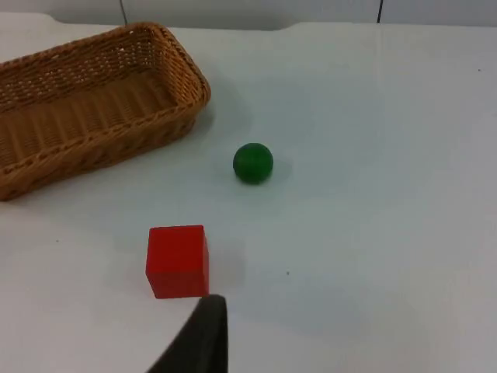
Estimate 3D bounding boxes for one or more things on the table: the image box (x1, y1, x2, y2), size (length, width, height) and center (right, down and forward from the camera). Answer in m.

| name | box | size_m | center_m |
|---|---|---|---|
| red cube | [146, 225, 209, 298] | [0.050, 0.045, 0.050] | [-0.060, 0.071, 0.426] |
| green ball | [233, 143, 273, 184] | [0.041, 0.032, 0.039] | [0.006, -0.018, 0.508] |

